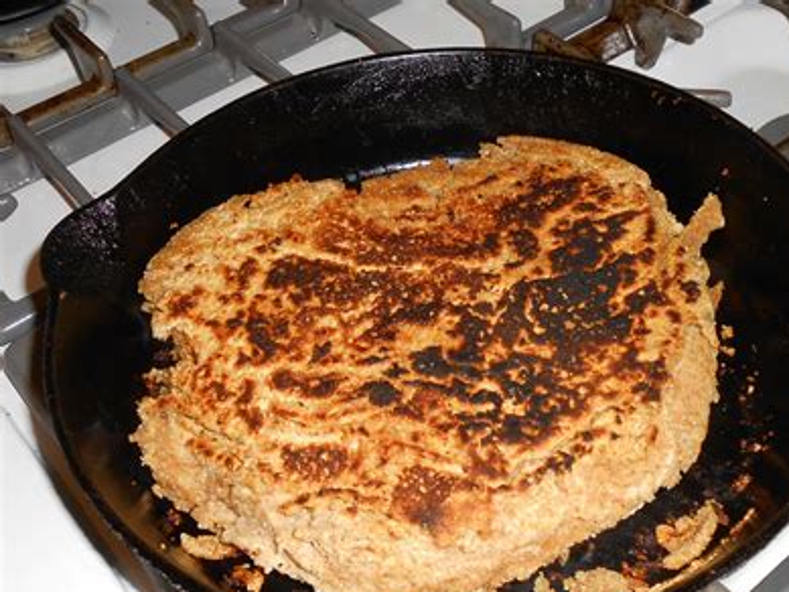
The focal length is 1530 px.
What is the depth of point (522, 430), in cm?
49.3
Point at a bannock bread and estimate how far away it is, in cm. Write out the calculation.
Location: (431, 367)
Edge pixels: (134, 436), (714, 303)
Size in pixels = sqrt((714 - 134)^2 + (436 - 303)^2) = 595 px
Physical size ≈ 19.8 cm
Depth = focal length * physical size / size in pixels = 1530 * 19.8 / 595 = 50.9 cm
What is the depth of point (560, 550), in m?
0.498
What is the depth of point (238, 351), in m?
0.512
